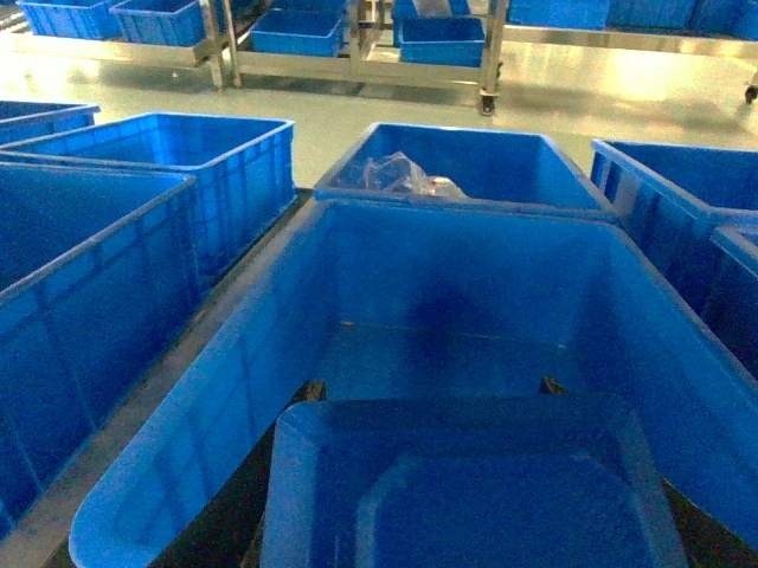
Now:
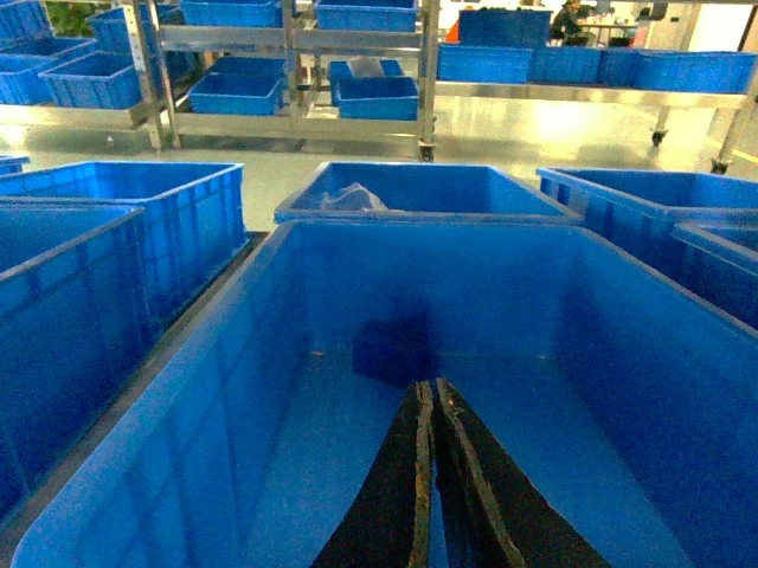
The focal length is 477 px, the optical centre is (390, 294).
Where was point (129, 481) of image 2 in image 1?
[158, 464]
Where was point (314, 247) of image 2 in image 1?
[348, 227]
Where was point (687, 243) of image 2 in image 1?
[724, 250]
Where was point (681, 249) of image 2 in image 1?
[718, 254]
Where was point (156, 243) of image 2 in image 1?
[207, 207]
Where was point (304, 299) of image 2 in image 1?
[337, 275]
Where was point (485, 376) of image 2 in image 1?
[501, 361]
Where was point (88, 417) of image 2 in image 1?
[143, 367]
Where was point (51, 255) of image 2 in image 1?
[112, 229]
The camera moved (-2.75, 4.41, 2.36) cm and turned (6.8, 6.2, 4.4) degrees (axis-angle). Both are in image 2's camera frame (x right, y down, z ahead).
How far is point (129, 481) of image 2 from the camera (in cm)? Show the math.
In image 1: (158, 464)
Lens distortion: small
With the camera's turn undone = (158, 464) rotated by (-6.8, -6.2, -4.4) degrees = (93, 566)
Parallax in y = 566 - 481 = 85 px
Pixels from centre = 566 - 294 = 272 px
Depth = (focal length · move down - pixels from centre · move ahead) / parallax = (477 · 4.41 - 272 · 2.36) / 85 = (2103.57 - 641.92) / 85 = 1461.65 / 85 = 17.2 cm
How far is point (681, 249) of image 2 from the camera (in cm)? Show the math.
In image 1: (718, 254)
Lens distortion: small
With the camera's turn undone = (718, 254) rotated by (-6.8, -6.2, -4.4) degrees = (644, 290)
Parallax in y = 290 - 249 = 41 px
Pixels from centre = 290 - 294 = -4 px
Depth = (focal length · move down - pixels from centre · move ahead) / parallax = (477 · 4.41 - (-4) · 2.36) / 41 = (2103.57 - (-9.44)) / 41 = 2113.01 / 41 = 51.5 cm
